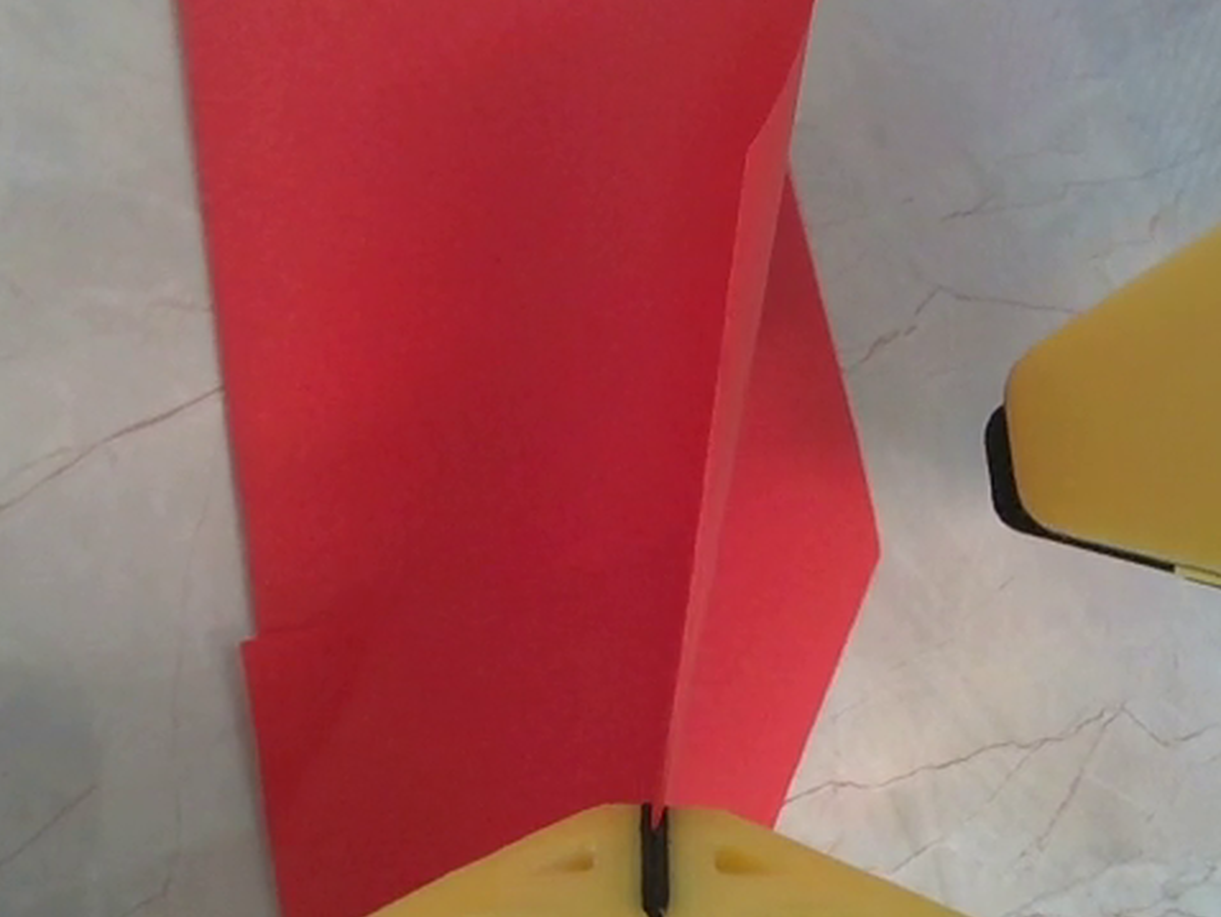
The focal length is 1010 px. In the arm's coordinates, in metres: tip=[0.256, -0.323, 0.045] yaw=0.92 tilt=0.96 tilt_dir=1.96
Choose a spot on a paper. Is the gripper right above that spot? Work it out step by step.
Paper: pixel (489, 358)
Going straight down, the gripper lands at: (511, 858)
Offset right in the image ≈ -0.008 m
Offset up in the image ≈ 0.059 m
Image right, in the arm's axes = (cos(yaw), sin(yaw)) = (cos(0.92), sin(0.92)) = (0.606, 0.796)
Image up, in the arm's axes = (-sin(yaw), cos(yaw)) = (-0.796, 0.606)
Move = offset right × image right + offset up × image up = -0.008 × (0.606, 0.796) + 0.059 × (-0.796, 0.606) = (-0.052, 0.029) m
Goal = tip + move = (0.256, -0.323) + (-0.052, 0.029) = (0.204, -0.294) m
Distance to move = √((-0.052)² + 0.029²) = 0.060 m
Lined up (within 0.02 m)? 0.060 ≥ 0.02, so no
